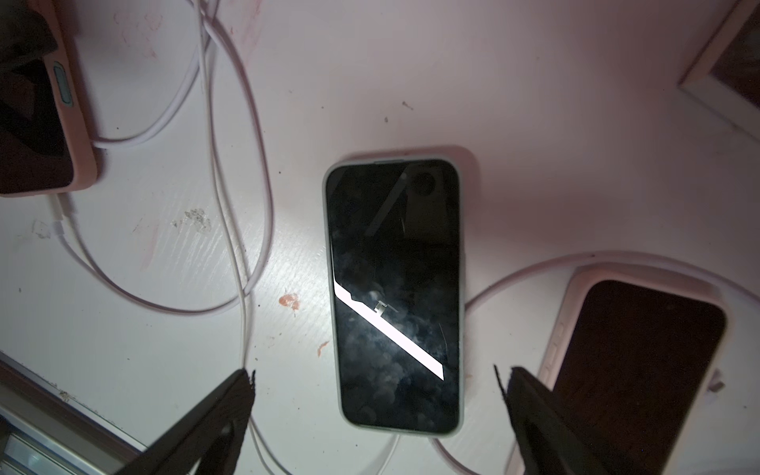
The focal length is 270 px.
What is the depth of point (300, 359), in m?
0.173
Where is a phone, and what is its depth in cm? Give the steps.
Pixel: (392, 202)
Opposite edges: (391, 159), (400, 430)
Apparent size = sqrt((400 - 391)^2 + (430 - 159)^2) = 271 px
Real size ≈ 14.6 cm
Depth = focal length * real size / apparent size = 270 * 14.6 / 271 = 14.5 cm
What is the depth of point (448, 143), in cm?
14.2
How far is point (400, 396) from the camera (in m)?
0.155
